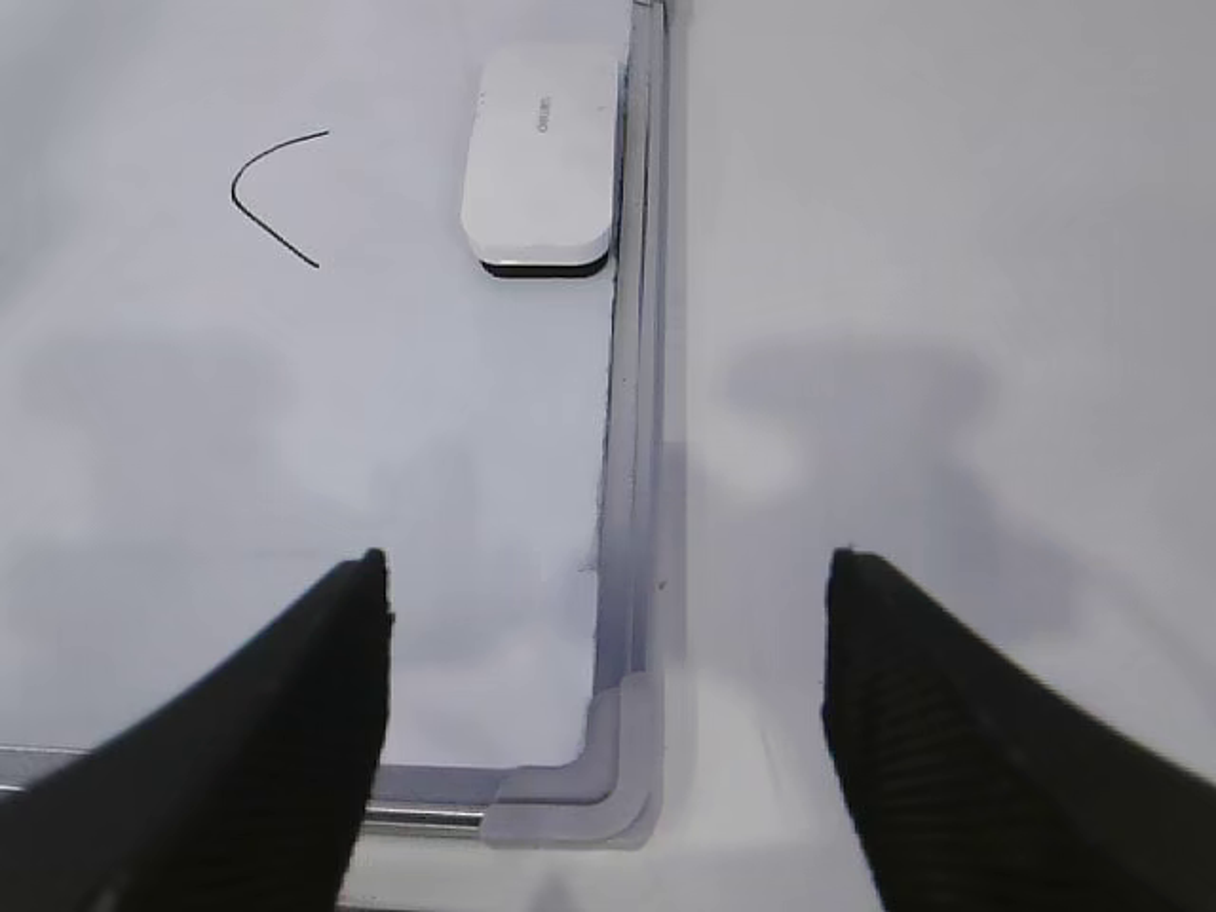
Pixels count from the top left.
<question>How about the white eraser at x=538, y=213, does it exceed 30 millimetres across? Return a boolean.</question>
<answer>true</answer>
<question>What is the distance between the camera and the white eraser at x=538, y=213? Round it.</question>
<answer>approximately 38 centimetres</answer>
